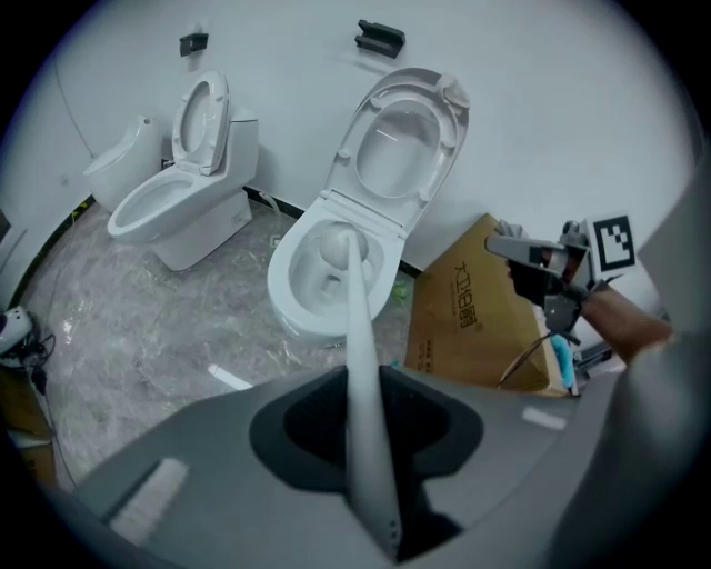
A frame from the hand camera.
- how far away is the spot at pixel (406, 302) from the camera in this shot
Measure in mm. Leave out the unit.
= 1056
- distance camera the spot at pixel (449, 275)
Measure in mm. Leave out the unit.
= 815
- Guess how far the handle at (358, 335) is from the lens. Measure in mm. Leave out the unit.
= 115
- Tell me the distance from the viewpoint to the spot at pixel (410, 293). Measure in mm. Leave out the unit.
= 1108
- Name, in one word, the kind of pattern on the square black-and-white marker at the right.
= Checkered
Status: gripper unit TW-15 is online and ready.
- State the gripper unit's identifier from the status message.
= The gripper unit's identifier is TW-15.
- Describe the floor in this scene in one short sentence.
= The floor is grey with a mottled, shiny surface.
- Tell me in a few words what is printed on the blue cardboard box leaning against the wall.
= The box is brown, with dark Chinese characters.
